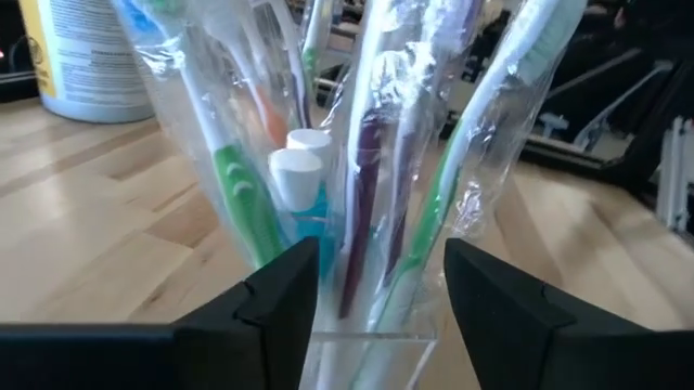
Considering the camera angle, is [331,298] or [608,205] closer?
[331,298]

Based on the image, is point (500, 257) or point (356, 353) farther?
point (500, 257)

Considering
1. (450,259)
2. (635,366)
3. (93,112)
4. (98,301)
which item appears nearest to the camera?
(635,366)

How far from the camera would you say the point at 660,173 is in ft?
1.53

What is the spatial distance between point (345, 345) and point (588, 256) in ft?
0.98

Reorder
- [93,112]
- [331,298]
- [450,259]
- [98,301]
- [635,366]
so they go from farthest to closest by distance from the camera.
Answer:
[93,112]
[98,301]
[331,298]
[450,259]
[635,366]

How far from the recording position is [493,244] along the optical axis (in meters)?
0.31

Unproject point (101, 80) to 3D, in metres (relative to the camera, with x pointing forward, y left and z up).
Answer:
(0.326, 0.233, 0.110)

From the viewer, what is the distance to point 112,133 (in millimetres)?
330

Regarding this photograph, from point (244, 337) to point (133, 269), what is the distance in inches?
7.40

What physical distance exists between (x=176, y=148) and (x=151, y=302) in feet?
0.62

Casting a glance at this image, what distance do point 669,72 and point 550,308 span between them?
0.58 m

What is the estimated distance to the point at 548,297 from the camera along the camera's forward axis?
0.07 m

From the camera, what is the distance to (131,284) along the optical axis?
19.2 cm

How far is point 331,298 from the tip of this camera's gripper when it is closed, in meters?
0.03

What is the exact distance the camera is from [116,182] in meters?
0.27

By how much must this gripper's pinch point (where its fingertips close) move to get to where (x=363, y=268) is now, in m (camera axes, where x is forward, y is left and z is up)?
(0.012, 0.005, -0.005)

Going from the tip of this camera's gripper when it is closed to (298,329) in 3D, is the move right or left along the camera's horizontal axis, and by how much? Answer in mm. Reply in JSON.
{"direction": "left", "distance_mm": 22}

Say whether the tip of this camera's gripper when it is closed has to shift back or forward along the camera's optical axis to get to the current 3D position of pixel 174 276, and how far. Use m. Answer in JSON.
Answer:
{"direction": "forward", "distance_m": 0.094}

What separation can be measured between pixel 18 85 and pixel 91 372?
45.5 cm

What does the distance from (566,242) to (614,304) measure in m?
0.08

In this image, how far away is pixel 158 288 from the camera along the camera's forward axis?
194mm

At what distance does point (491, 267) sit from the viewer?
8.4 centimetres

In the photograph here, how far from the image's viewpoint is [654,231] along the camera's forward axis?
16.01 inches

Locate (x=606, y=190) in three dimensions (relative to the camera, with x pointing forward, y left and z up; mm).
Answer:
(497, -368, 11)

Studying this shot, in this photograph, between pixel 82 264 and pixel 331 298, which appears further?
pixel 82 264

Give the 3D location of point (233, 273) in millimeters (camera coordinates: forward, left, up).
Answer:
(216, 71, -46)
